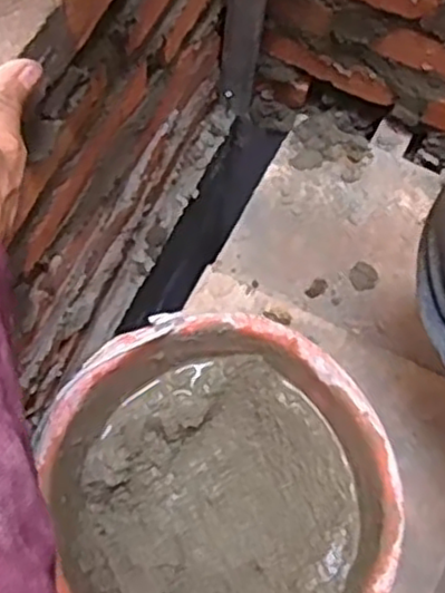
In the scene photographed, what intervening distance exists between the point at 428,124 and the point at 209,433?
404 millimetres

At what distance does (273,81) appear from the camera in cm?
82.0

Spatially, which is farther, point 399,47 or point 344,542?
point 399,47

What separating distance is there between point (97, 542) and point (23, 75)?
1.113ft

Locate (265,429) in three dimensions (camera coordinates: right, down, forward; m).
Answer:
(0.033, 0.102, 0.597)

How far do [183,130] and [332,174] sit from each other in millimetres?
162

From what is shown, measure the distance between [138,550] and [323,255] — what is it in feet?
1.104

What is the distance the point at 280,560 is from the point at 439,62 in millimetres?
458

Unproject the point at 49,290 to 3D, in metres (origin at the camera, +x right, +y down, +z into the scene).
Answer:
(-0.135, -0.005, 0.588)

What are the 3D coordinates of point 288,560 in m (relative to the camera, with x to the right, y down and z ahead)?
(0.047, 0.188, 0.564)

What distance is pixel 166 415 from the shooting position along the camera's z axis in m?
0.589

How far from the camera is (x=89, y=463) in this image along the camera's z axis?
576 millimetres

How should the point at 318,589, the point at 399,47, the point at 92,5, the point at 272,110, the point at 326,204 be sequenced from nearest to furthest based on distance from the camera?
the point at 92,5 < the point at 318,589 < the point at 399,47 < the point at 326,204 < the point at 272,110

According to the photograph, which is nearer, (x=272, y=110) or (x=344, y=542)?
(x=344, y=542)

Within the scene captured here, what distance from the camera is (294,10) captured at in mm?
704

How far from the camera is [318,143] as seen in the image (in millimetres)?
796

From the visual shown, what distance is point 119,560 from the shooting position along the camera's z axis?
0.554 metres

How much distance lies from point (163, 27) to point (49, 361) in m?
0.296

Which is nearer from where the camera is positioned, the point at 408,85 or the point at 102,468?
the point at 102,468

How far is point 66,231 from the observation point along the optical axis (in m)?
0.574

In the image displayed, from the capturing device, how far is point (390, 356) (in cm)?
71.8

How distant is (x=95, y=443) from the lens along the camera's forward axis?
0.576 meters

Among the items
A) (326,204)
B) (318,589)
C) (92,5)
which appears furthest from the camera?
(326,204)
